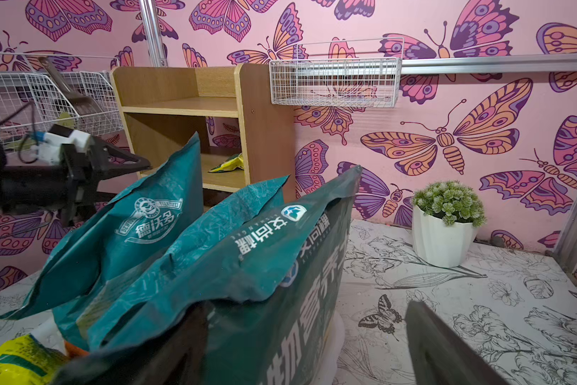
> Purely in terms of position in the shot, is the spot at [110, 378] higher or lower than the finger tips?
Lower.
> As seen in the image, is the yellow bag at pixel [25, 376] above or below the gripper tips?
Below.
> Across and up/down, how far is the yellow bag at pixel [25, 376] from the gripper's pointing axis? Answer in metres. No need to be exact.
0.24 m left / 0.14 m down.
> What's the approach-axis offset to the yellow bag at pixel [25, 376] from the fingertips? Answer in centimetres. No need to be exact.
5 cm.
